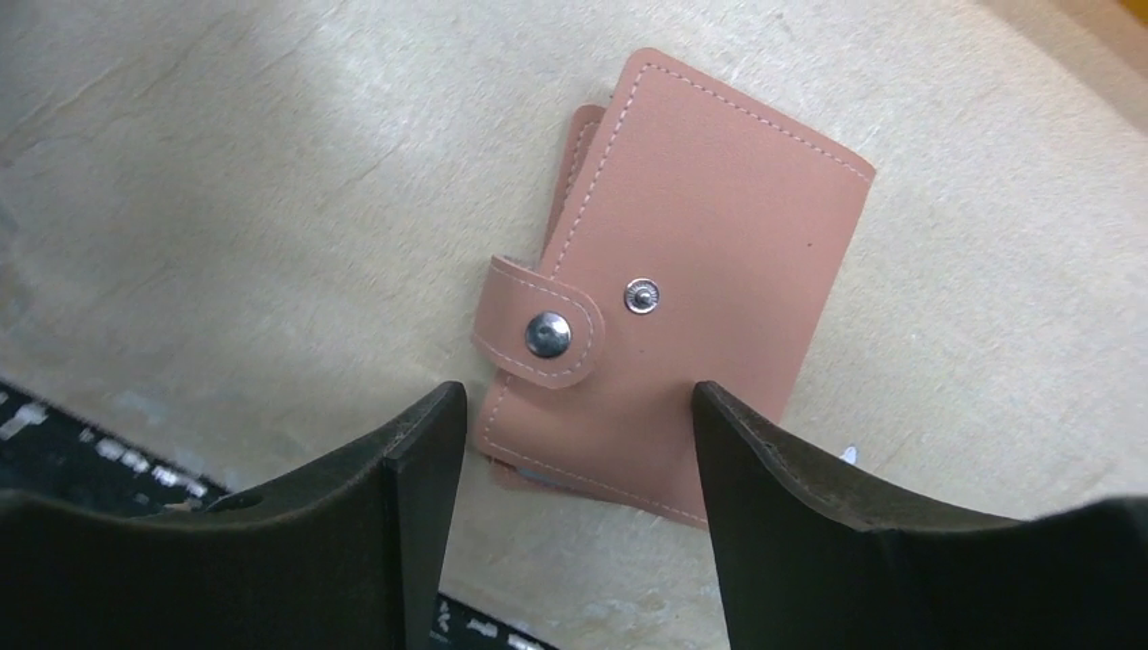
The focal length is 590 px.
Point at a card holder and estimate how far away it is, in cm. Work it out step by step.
Pixel: (711, 199)
Endpoints: (561, 488), (755, 101)
Span in the image = sqrt((755 - 561)^2 + (488 - 101)^2) = 433 px
Physical span: about 10.3 cm
Depth = focal length * physical span / span in the image = 590 * 10.3 / 433 = 14.0 cm
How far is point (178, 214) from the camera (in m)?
0.145
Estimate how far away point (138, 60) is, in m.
0.138
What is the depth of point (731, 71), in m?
0.154
